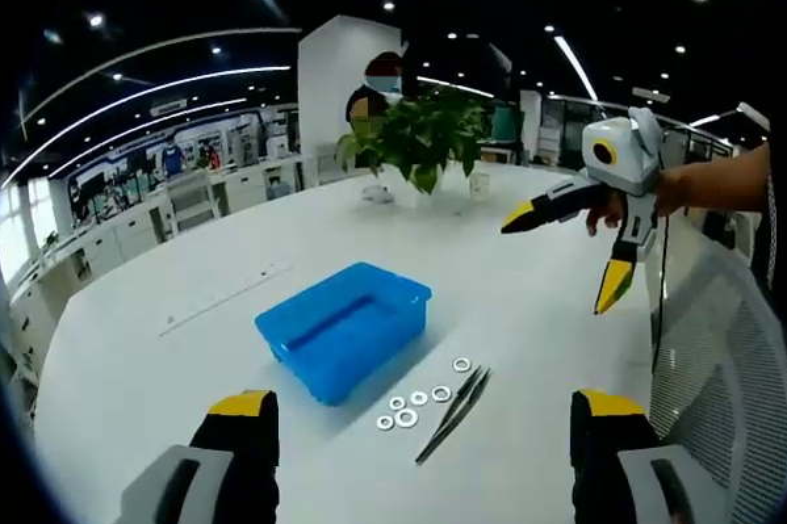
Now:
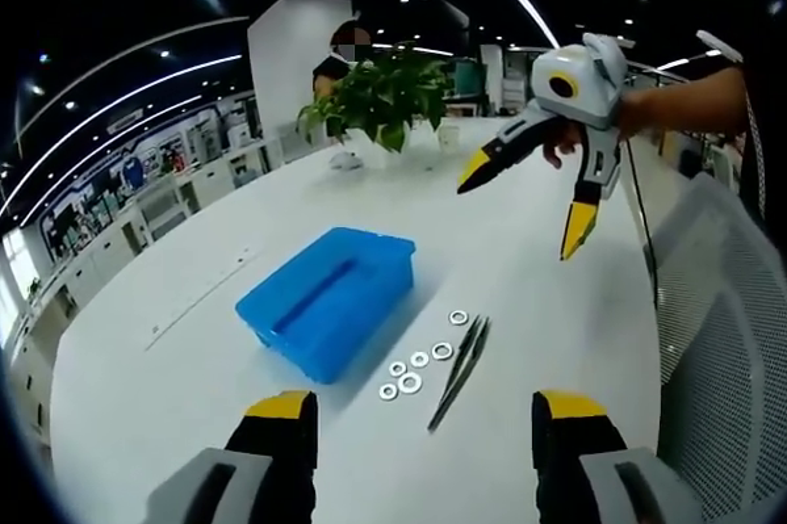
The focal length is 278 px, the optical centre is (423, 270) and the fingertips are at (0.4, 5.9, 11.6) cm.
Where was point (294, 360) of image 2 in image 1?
[304, 379]
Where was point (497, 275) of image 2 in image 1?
[506, 329]
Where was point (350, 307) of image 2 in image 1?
[362, 339]
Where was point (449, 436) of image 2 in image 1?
[439, 468]
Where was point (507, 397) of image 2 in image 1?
[501, 438]
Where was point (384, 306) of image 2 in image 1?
[394, 344]
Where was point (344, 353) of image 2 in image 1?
[351, 381]
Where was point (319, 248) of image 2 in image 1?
[341, 280]
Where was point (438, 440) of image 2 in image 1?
[428, 471]
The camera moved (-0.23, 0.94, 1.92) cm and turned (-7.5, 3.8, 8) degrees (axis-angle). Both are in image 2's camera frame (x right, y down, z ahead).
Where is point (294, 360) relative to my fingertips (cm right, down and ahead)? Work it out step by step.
Same point in image 1: (304, 379)
Lens distortion: too large to triangulate
Estimated depth ~ 19.3 cm
Right of the camera ~ -10.1 cm
Down from the camera ~ 7.1 cm
Offset = (right, down, depth) - fingertips = (-10.1, 7.1, 19.3) - (0.4, 5.9, 11.6) = (-10.5, 1.2, 7.7) cm
Between the fingers? no
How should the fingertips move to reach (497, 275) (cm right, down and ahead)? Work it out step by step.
Same point in image 1: (506, 329)
Lens distortion: small
With the camera's turn undone = (506, 329) rotated by (7.5, -3.8, -8) degrees = (490, 281)
Disparity in x = 490 - 497 = -7 px, too small to triangulate
Estimated depth ~ 31.7 cm
Right of the camera ~ 8.6 cm
Down from the camera ~ 0.6 cm
Offset = (right, down, depth) - fingertips = (8.6, 0.6, 31.7) - (0.4, 5.9, 11.6) = (8.2, -5.3, 20.1) cm
Between the fingers? no
